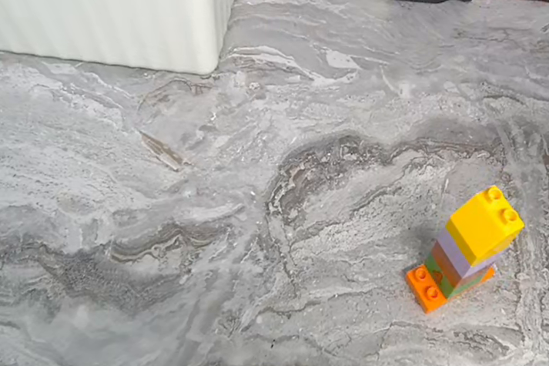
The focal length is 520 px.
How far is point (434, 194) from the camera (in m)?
0.43
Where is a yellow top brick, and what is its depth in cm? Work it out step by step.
Position in the image: (485, 224)
Edge pixels: (457, 245), (512, 206)
Size in the image = √((512 − 457)² + (245 − 206)²) = 67 px
Actual size ≈ 4.0 cm
Distance = focal length × actual size / size in the image = 520 × 4.0 / 67 = 31.0 cm
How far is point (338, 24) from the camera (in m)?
0.52
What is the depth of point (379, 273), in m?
0.40
